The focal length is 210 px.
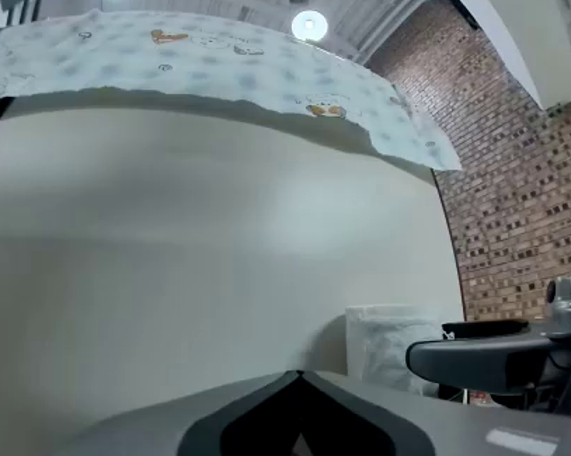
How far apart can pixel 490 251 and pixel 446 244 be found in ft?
5.75

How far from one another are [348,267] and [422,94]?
3.48 m

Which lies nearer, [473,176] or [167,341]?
[167,341]

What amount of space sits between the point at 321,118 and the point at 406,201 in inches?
8.15

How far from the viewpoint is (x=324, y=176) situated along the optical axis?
0.31 meters

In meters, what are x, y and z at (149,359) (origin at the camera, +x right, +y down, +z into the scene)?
(-0.128, 0.114, 0.151)

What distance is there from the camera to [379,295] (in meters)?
0.26

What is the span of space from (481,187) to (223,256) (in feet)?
7.66

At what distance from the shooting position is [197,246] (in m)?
0.21

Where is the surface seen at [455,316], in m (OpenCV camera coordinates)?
(0.305, 0.146, 0.288)

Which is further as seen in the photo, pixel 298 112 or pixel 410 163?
pixel 410 163

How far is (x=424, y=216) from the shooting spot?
0.36 metres

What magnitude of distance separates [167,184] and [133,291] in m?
0.12

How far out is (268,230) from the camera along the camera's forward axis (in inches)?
9.62

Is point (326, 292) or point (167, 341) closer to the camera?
point (167, 341)

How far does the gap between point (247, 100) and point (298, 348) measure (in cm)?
33.0

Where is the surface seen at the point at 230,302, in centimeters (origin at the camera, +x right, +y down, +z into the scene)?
(-5.5, 7.2, 19.8)

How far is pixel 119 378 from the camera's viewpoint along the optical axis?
0.442 ft

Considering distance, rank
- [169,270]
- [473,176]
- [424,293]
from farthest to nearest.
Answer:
[473,176]
[424,293]
[169,270]

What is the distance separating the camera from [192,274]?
0.20m

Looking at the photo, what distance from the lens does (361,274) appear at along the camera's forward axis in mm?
261

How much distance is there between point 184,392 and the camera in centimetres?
14.8

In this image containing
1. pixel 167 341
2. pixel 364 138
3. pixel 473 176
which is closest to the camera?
pixel 167 341
